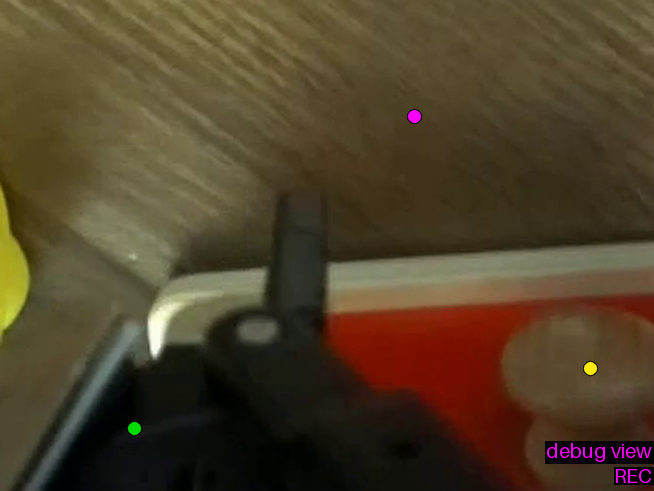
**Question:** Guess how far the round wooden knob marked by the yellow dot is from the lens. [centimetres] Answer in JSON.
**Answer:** {"answer_cm": 17.6}

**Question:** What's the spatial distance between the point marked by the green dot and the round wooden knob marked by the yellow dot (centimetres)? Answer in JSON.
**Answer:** {"answer_cm": 8.6}

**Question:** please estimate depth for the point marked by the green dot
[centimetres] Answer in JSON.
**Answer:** {"answer_cm": 11.5}

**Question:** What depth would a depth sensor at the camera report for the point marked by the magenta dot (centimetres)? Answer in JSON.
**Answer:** {"answer_cm": 20.9}

